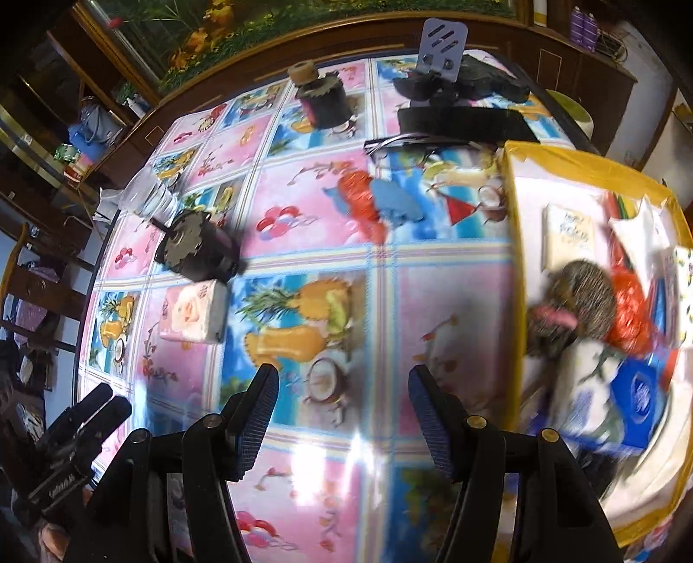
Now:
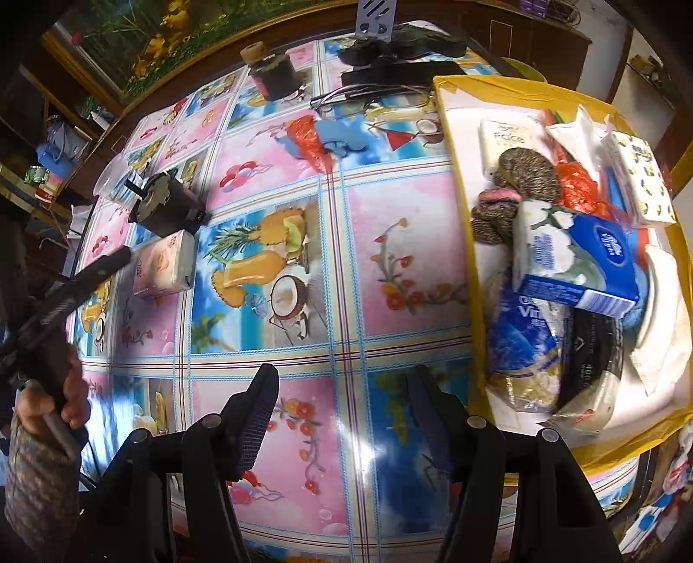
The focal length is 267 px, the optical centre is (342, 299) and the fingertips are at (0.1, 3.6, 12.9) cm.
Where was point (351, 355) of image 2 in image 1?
[382, 449]
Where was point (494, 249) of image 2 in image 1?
[538, 362]
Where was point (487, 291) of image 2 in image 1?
[522, 407]
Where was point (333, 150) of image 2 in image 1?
[387, 217]
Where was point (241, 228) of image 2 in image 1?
[279, 290]
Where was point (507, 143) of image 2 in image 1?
[571, 241]
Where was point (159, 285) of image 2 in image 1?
[187, 336]
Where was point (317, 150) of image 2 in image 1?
[369, 216]
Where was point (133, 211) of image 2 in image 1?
[161, 246]
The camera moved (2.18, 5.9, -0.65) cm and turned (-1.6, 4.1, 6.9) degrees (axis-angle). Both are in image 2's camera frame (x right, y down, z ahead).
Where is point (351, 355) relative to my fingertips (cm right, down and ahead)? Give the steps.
In image 1: (382, 449)
Lens distortion: too large to triangulate
Depth ≈ 17.3 cm
Right of the camera = (x − centre x) × depth ÷ focal length = (351 − 342) × 17.3 ÷ 267 = 0.6 cm
Down from the camera = (y − centre y) × depth ÷ focal length = (355 − 299) × 17.3 ÷ 267 = 3.6 cm
Offset = (right, down, depth) − fingertips = (0.6, 3.6, 17.3) − (0.1, 3.6, 12.9) = (0.5, 0.0, 4.4) cm
Would closing now pinch that exact spot? no
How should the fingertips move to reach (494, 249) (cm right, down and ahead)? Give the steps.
In image 1: (538, 362)
Lens distortion: too large to triangulate
Depth ≈ 16.4 cm
Right of the camera ≈ 10.8 cm
Down from the camera ≈ -3.5 cm
Offset = (right, down, depth) − fingertips = (10.8, -3.5, 16.4) − (0.1, 3.6, 12.9) = (10.7, -7.1, 3.5) cm
Would closing now pinch that exact spot? no
